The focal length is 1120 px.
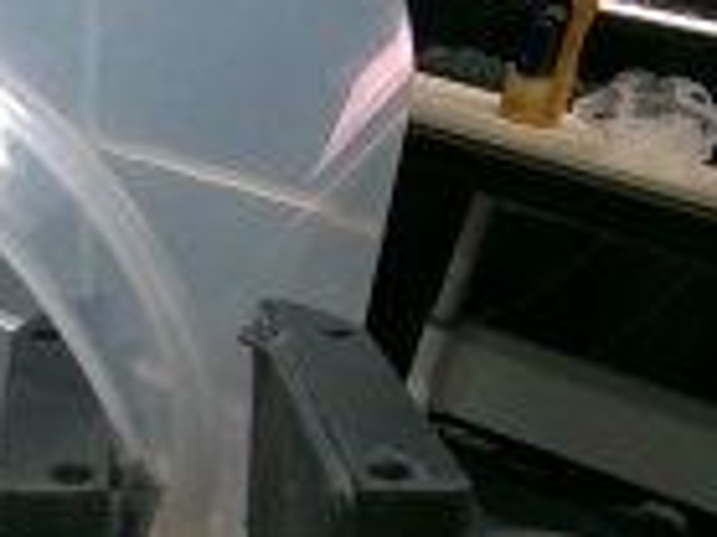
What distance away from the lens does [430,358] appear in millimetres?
1656

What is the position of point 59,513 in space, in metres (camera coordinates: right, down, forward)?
(-0.021, 0.017, 0.076)

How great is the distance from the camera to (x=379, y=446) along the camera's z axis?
0.084 metres

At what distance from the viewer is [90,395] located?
9.0 centimetres

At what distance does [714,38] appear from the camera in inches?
59.65

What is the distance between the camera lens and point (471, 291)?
1.789 m

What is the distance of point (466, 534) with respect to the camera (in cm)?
8.1

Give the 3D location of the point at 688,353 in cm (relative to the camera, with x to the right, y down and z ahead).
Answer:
(48.8, 13.4, 188.3)

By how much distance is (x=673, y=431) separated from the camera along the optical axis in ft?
5.390

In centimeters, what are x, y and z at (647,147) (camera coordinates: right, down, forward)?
(27.4, -11.9, 121.4)

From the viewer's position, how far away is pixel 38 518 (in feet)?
0.248

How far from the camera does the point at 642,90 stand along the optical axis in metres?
1.262
